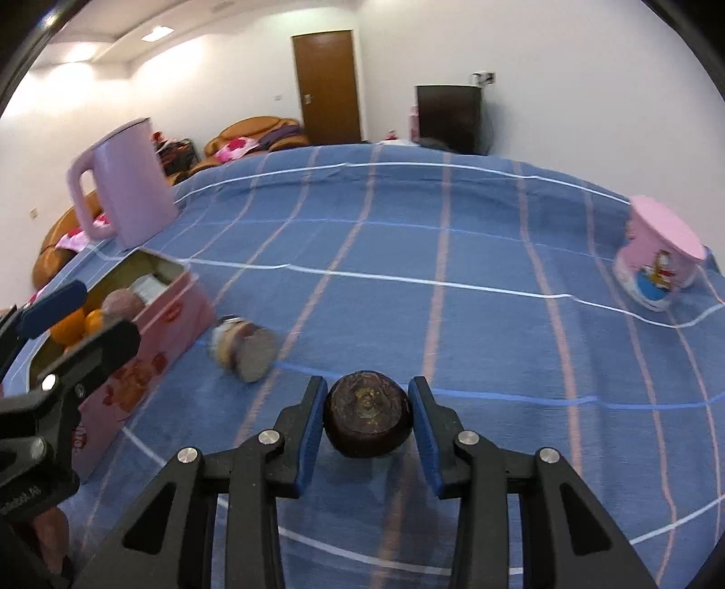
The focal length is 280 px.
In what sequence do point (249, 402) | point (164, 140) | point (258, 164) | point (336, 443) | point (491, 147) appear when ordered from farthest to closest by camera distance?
point (164, 140), point (491, 147), point (258, 164), point (249, 402), point (336, 443)

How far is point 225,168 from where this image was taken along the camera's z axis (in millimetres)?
381

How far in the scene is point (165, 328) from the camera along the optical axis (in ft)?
0.518

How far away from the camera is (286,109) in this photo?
310.8 cm

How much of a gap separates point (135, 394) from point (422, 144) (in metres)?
2.136

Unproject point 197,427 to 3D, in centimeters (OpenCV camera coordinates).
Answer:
(-10.0, 6.8, 13.3)

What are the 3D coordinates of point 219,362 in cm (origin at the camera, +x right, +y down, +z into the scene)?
(-8.3, 2.9, 14.2)

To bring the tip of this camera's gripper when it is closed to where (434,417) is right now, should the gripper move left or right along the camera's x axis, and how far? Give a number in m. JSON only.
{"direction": "right", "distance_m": 0.022}

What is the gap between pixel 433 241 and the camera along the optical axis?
0.249 metres

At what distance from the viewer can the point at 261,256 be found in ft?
0.848

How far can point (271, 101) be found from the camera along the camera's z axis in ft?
9.703

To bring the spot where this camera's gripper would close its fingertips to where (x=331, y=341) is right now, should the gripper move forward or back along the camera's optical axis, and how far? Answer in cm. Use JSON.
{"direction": "forward", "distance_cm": 4.6}

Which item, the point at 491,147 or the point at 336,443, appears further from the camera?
the point at 491,147

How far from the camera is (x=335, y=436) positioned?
10.1cm

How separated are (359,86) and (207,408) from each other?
14.922ft

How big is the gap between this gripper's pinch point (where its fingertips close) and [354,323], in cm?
6.3

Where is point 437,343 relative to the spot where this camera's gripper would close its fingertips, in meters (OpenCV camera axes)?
(0.043, -0.017, 0.037)

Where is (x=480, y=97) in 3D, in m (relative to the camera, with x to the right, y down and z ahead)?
(0.580, -1.082, 1.004)

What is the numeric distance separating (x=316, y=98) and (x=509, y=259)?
4.304 meters

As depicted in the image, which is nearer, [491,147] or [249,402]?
[249,402]

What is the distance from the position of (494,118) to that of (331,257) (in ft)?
4.988

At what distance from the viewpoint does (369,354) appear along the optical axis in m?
0.166

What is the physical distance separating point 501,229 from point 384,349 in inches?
7.60

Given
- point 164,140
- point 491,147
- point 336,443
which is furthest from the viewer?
point 164,140

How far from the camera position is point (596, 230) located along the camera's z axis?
22.7 cm

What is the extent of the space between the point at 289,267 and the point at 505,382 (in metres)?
0.193

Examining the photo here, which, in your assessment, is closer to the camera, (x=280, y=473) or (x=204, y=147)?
(x=280, y=473)
